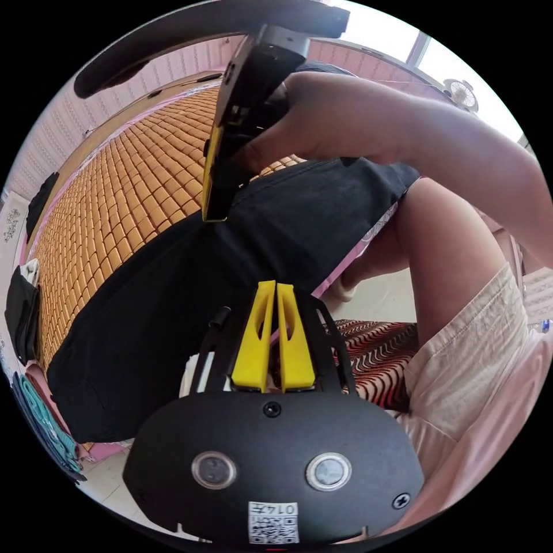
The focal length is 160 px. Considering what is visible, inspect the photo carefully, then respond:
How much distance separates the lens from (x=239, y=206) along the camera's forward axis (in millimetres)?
186

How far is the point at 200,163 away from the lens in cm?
22.2

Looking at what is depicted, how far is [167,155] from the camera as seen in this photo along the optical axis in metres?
0.230

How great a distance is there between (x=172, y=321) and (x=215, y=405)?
0.145 meters

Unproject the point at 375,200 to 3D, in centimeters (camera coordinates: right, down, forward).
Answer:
(16.6, -13.8, 22.5)

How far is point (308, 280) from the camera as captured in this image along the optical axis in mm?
181

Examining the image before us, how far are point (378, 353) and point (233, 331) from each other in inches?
11.07

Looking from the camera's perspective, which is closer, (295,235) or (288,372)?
(288,372)

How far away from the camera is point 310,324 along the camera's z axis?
0.086 metres

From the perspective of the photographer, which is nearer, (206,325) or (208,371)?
(208,371)

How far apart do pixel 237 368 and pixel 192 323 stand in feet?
0.392

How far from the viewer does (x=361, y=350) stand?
0.936 feet

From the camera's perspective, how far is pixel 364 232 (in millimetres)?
213

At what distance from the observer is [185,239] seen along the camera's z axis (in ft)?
0.569

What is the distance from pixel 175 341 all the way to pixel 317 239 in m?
0.203

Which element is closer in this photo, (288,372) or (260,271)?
(288,372)

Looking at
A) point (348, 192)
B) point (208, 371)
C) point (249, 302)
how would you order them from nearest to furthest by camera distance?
point (208, 371) → point (249, 302) → point (348, 192)

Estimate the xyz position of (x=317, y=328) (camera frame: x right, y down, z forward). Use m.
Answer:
(0.021, 0.025, 0.084)

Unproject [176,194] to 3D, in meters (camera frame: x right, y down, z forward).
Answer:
(-0.160, -0.137, 0.204)

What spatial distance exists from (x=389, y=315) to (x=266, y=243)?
2.871ft

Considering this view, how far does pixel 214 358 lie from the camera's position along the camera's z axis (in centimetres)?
6.7

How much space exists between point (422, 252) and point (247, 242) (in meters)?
0.289

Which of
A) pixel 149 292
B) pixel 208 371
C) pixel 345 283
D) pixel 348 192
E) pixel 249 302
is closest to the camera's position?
pixel 208 371
